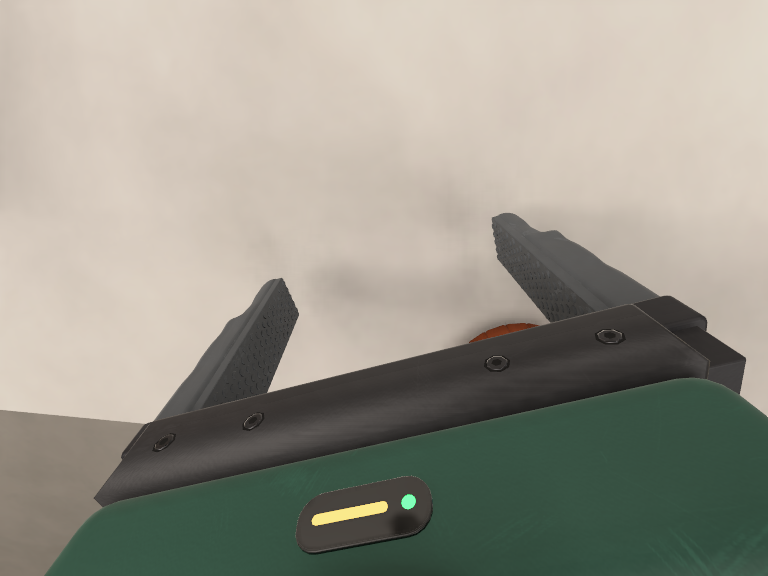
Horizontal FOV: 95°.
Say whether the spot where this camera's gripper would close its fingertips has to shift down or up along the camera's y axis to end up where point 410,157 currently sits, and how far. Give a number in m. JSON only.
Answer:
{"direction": "up", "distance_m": 0.061}

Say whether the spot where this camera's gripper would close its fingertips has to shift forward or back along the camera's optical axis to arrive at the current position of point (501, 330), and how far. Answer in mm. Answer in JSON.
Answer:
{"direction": "forward", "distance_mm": 48}

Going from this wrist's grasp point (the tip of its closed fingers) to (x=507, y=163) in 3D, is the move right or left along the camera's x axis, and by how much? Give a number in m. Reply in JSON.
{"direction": "right", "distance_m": 0.065}

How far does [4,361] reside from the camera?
247 mm

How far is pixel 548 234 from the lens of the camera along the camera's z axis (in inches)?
5.33

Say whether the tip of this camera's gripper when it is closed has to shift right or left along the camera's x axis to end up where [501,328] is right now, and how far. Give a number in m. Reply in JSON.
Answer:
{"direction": "right", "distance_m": 0.075}

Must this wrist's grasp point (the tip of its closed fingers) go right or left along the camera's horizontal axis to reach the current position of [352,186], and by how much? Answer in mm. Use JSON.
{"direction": "left", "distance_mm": 21}

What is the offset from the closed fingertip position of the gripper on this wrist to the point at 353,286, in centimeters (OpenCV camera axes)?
(-2.2, 0.9, 4.0)

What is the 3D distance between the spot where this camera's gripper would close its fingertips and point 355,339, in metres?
0.076

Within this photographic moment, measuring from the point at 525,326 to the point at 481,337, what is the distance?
0.029 metres

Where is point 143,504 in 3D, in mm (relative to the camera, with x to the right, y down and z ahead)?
(-42, 37, 61)

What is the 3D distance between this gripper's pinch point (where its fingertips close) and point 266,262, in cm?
8.2

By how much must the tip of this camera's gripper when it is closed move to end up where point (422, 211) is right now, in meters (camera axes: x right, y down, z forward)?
(0.019, -0.034, 0.019)

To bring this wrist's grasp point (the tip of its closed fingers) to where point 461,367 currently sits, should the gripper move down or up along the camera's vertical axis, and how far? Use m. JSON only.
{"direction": "down", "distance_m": 0.026}

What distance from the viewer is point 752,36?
6.70 inches

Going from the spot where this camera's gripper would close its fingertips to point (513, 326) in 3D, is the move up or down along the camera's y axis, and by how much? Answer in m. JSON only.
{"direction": "down", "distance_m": 0.036}

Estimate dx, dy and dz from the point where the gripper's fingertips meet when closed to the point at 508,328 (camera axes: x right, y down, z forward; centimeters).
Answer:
(7.9, 3.7, 4.8)

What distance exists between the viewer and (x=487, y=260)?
0.717 ft
